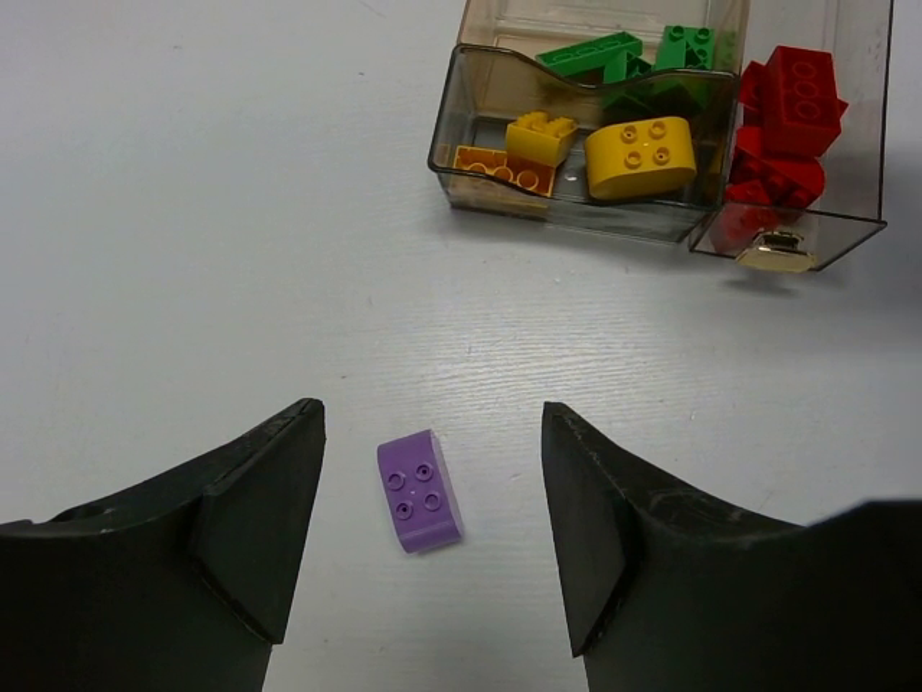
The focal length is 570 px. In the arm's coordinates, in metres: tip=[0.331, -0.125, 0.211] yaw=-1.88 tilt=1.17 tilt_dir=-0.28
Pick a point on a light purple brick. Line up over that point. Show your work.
Light purple brick: pixel (421, 490)
Where the gripper would land: (469, 471)
Gap right in the picture: about -0.023 m
Gap up in the picture: about -0.013 m
Picture right, in the arm's axes = (cos(yaw), sin(yaw)) = (cos(-1.88), sin(-1.88)) = (-0.304, -0.953)
Picture up, in the arm's axes = (-sin(yaw), cos(yaw)) = (0.953, -0.304)
Move = gap right * picture right + gap up * picture up = -0.023 * (-0.304, -0.953) + (-0.013) * (0.953, -0.304) = (-0.005, 0.026) m
New position = tip + move = (0.331, -0.125) + (-0.005, 0.026) = (0.326, -0.099) m
Length of the move = sqrt((-0.005)^2 + 0.026^2) = 0.026 m
Lined up to begin with (within 0.02 m)? 0.026 >= 0.02, so no
